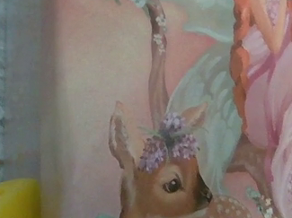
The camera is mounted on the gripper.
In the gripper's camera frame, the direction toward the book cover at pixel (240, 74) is up.
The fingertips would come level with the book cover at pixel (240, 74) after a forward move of 2.9 centimetres.
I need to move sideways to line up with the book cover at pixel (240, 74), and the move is 1.9 centimetres to the right.
